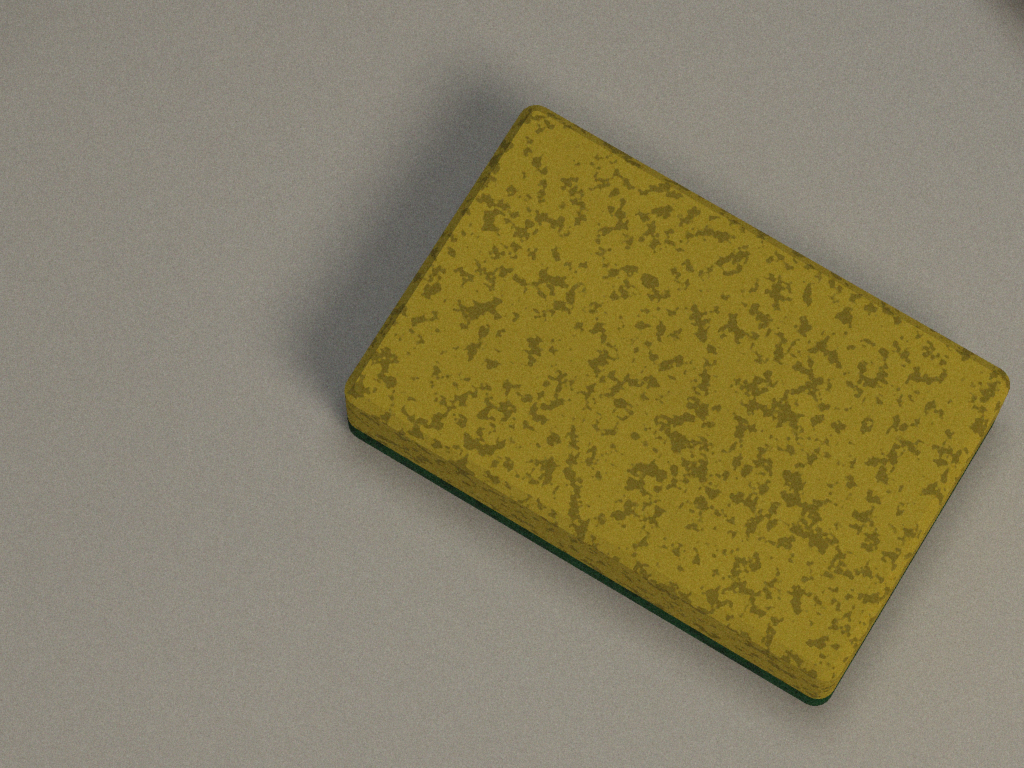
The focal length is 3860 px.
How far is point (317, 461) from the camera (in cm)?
79.5
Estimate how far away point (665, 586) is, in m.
0.761
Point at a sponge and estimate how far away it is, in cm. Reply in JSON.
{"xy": [674, 403], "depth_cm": 77.0}
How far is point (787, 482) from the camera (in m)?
0.766
